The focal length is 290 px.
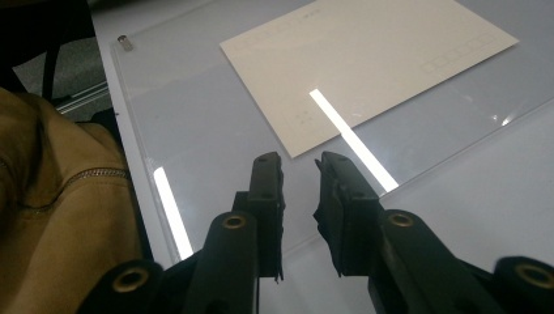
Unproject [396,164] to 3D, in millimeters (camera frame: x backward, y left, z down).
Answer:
(-195, -83, 5)

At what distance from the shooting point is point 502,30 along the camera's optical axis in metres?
0.24

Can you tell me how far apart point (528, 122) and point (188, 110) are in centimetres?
25.5

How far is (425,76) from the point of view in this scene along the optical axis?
23.1 centimetres

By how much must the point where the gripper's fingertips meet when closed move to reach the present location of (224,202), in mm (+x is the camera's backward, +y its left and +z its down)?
(-86, 45, 25)

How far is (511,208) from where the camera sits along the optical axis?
16.9 cm

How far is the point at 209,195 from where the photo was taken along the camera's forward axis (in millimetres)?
202

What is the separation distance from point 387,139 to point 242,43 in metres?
0.17

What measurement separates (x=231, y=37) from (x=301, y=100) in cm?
10.9

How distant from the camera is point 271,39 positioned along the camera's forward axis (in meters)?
0.28

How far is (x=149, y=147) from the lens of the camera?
0.746ft

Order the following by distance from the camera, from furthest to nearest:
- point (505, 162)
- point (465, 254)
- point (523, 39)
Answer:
point (523, 39)
point (505, 162)
point (465, 254)

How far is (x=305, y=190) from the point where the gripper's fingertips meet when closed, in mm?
84

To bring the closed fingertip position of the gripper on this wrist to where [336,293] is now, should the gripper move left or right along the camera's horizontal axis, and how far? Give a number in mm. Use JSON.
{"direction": "right", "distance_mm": 25}

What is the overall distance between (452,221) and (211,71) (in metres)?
0.23

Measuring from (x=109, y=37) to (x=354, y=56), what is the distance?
0.854 feet

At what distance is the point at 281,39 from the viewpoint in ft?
0.90

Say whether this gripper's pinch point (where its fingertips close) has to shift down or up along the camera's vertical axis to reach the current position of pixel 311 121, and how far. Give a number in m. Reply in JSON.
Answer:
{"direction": "up", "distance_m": 0.035}

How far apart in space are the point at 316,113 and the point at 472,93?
0.12 m

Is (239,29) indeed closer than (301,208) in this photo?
No

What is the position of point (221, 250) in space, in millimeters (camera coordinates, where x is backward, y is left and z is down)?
(-58, 11, 19)

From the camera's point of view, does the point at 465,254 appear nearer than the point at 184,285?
No

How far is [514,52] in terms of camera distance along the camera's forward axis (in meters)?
0.23

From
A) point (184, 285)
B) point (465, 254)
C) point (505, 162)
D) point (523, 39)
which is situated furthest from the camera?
point (523, 39)

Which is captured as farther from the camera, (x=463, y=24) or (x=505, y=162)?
(x=463, y=24)

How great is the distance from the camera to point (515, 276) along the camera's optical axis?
0.06m

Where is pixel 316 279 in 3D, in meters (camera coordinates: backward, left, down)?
(-0.166, -0.024, 0.072)
